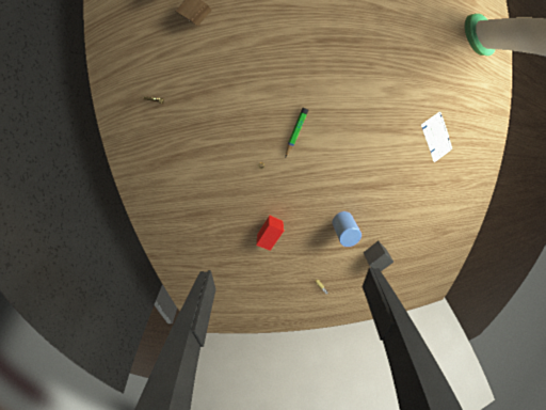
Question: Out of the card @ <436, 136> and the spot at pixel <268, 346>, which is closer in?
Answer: card @ <436, 136>

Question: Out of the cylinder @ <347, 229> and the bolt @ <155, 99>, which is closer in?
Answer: bolt

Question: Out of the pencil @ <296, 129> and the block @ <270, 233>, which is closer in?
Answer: pencil

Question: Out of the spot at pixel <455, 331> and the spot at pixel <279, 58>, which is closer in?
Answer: spot at pixel <279, 58>

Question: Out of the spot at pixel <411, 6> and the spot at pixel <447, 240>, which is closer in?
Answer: spot at pixel <411, 6>

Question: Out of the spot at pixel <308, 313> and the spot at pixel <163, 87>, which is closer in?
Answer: spot at pixel <163, 87>

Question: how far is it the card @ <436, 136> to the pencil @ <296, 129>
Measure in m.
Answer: 0.273

